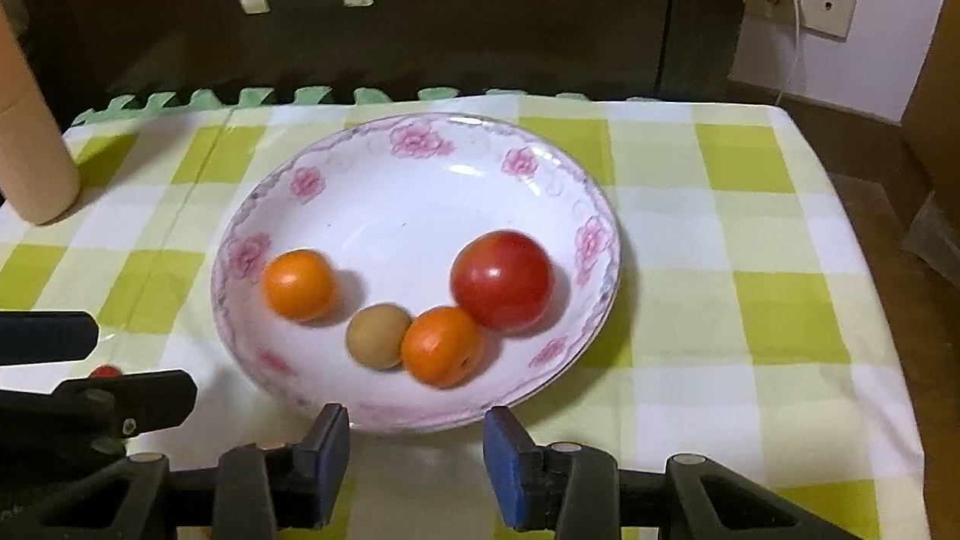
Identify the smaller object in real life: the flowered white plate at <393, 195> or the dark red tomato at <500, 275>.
The dark red tomato
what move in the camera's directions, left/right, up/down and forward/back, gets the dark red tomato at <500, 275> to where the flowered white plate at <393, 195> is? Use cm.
Left: 4.4 cm; up: 4.5 cm; forward: 8.5 cm
